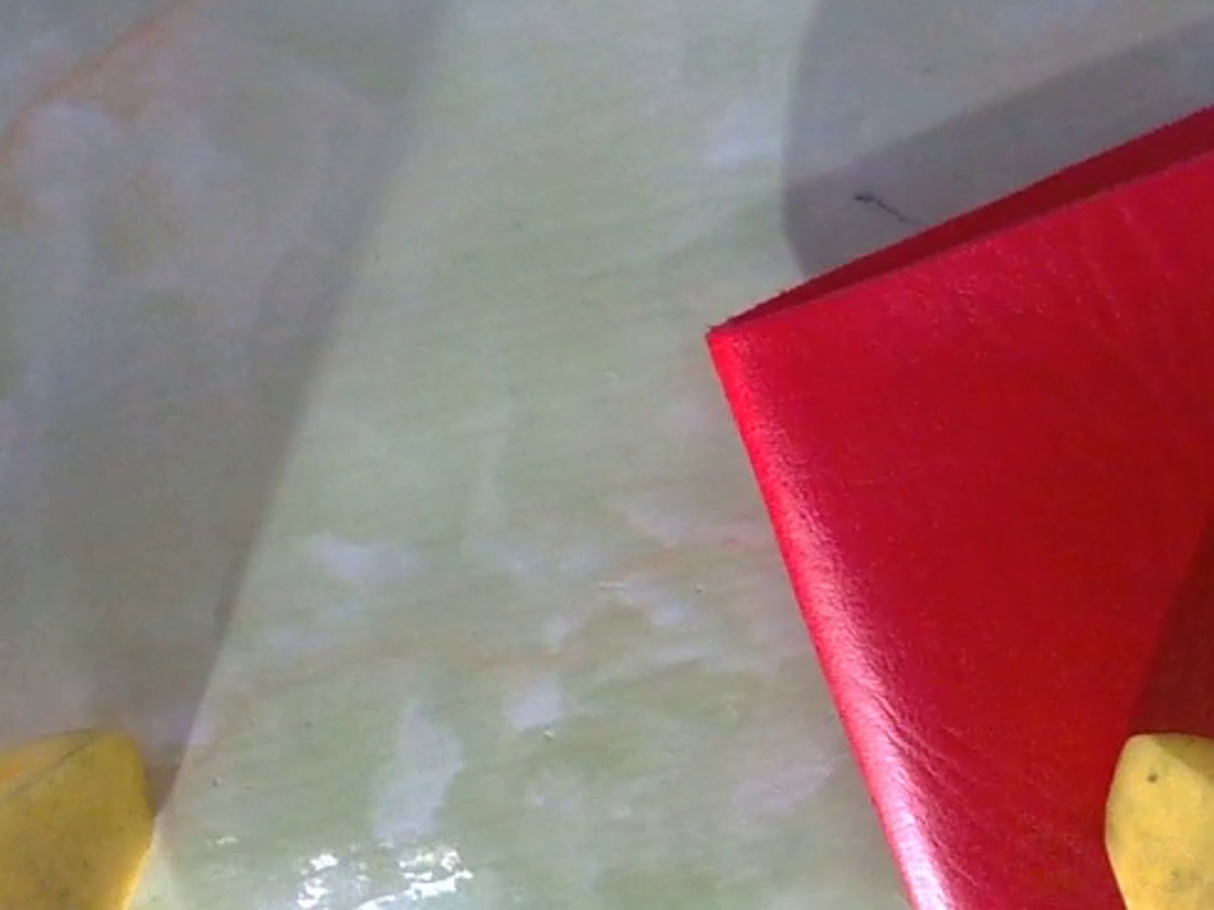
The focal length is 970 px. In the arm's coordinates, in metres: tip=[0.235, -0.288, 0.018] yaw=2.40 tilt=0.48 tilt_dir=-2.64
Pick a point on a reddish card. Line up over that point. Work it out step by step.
Reddish card: at (1074, 440)
Going straight down, the gripper lands at: (614, 703)
Gap right in the image ≈ 0.040 m
Gap up in the image ≈ 0.029 m
Image right, in the arm's axes = (cos(yaw), sin(yaw)) = (cos(2.40), sin(2.40)) = (-0.737, 0.675)
Image up, in the arm's axes = (-sin(yaw), cos(yaw)) = (-0.675, -0.737)
Move = gap right × image right + gap up × image up = 0.040 × (-0.737, 0.675) + 0.029 × (-0.675, -0.737) = (-0.049, 0.006) m
Target = tip + move = (0.235, -0.288) + (-0.049, 0.006) = (0.186, -0.282) m
Length of the move = √((-0.049)² + 0.006²) = 0.049 m
Lined up before the move (within 0.02 m)? 0.049 ≥ 0.02, so no
